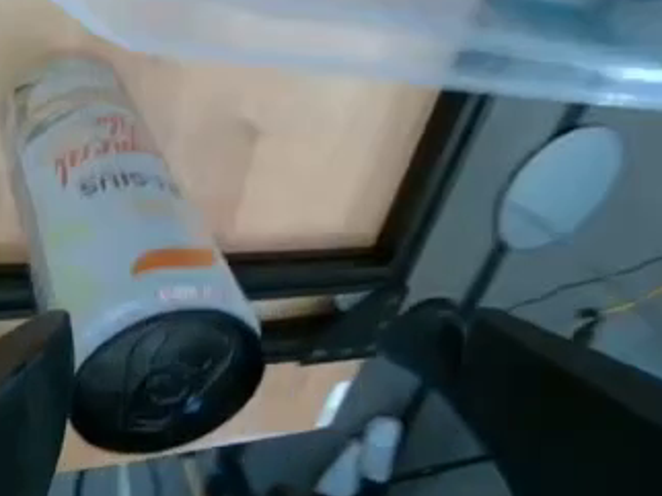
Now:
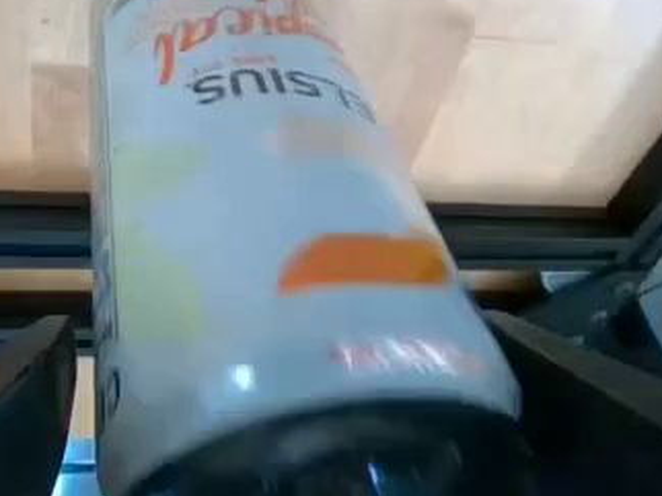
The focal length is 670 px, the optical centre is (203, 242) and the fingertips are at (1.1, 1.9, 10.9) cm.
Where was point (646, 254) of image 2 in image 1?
[403, 276]
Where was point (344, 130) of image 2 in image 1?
[161, 202]
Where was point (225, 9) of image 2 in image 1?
[93, 140]
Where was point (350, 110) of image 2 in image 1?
[164, 190]
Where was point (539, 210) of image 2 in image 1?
[328, 252]
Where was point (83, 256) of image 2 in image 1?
out of view
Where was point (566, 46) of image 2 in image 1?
[321, 143]
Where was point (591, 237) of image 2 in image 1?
[365, 267]
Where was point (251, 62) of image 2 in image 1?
[110, 170]
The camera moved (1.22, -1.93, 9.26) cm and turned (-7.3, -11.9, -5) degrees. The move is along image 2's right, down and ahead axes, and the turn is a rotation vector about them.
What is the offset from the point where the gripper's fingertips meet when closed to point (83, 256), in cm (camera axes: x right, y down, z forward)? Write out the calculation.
Same point in image 1: out of view, so can't triangulate
Depth by eye: about 24.4 cm
Right of the camera = (x - centre x) * depth / focal length = (83 - 203) * 24.4 / 670 = -4.4 cm
Down from the camera = (y - centre y) * depth / focal length = (256 - 242) * 24.4 / 670 = 0.5 cm
Offset = (right, down, depth) - fingertips = (-4.4, 0.5, 24.4) - (1.1, 1.9, 10.9) = (-5.5, -1.4, 13.5) cm
Between the fingers? no
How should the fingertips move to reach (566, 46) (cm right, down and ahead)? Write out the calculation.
Same point in image 1: (321, 143)
Lens distortion: small
With the camera's turn undone = (321, 143) rotated by (7.3, 11.9, 5) degrees = (491, 62)
Parallax in x = 491 - 566 = -75 px
Pixels from centre = 491 - 203 = 288 px
Depth = (focal length * move right - pixels from centre * move ahead) / parallax = (670 * 1.22 - 288 * 9.26) / (-75) = (817.4 - 2666.88) / (-75) = -1849.48 / (-75) = 24.7 cm
Right of the camera = (x - centre x) * depth / focal length = (566 - 203) * 24.7 / 670 = 13.4 cm
Down from the camera = (y - centre y) * depth / focal length = (46 - 242) * 24.7 / 670 = -7.2 cm
Offset = (right, down, depth) - fingertips = (13.4, -7.2, 24.7) - (1.1, 1.9, 10.9) = (12.3, -9.1, 13.8) cm
Between the fingers? no
